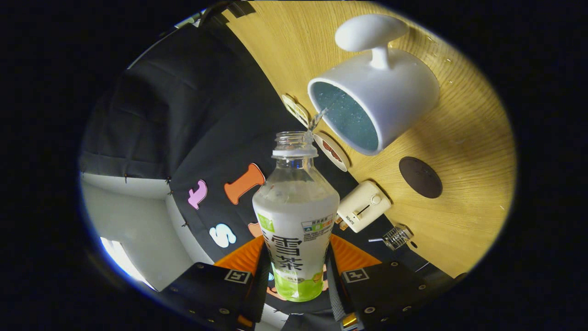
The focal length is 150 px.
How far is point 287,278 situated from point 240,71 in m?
1.272

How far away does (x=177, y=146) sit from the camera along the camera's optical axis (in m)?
1.034

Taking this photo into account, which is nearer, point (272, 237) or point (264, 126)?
point (272, 237)

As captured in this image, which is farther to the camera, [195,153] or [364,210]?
[195,153]

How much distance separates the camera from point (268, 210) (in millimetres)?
83

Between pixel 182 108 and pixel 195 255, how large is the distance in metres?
2.143

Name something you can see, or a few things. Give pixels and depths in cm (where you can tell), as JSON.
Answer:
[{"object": "small glass jar", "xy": [396, 237]}, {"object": "wooden table", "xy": [463, 138]}, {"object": "cream toaster", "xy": [364, 205], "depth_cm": 40.8}]

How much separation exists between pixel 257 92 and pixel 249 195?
87.0 cm

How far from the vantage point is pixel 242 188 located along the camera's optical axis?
88.4cm

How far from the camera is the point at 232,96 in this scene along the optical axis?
0.994m

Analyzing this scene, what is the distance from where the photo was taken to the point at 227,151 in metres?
0.969

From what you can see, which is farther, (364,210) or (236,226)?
(236,226)

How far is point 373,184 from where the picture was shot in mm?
427

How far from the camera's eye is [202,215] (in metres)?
0.983

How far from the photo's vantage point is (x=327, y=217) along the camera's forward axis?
8.8 cm

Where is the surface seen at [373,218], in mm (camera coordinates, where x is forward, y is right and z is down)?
(395, 230, 164)

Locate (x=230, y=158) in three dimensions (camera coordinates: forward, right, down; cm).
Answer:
(95.0, -45.4, -10.2)

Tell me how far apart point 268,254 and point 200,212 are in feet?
3.917
